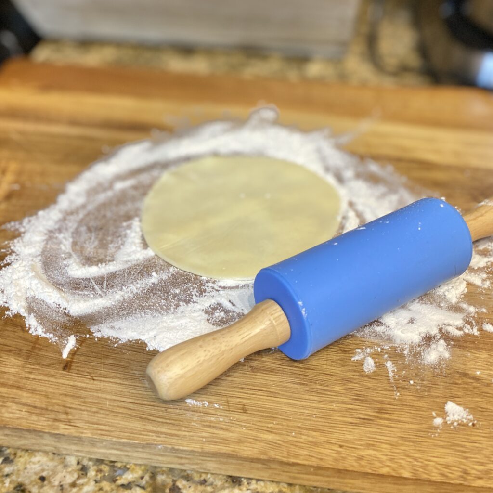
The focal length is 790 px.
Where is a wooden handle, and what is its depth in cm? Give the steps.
Location: (216, 352)
Opposite edges: (151, 385), (285, 315)
Size in pixels = sqrt((285 - 151)**2 + (385 - 315)**2) = 151 px
Real size ~ 6.4 cm
Distance = focal length * real size / size in pixels = 790 * 6.4 / 151 = 33.5 cm
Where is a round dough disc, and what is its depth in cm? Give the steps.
Location: (237, 214)
Opposite edges: (142, 222), (339, 206)
Size in pixels = sqrt((339 - 142)**2 + (222 - 206)**2) = 198 px
Real size ~ 11.1 cm
Distance = focal length * real size / size in pixels = 790 * 11.1 / 198 = 44.3 cm
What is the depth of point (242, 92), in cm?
56.3
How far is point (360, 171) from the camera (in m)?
0.488
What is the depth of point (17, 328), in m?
0.377
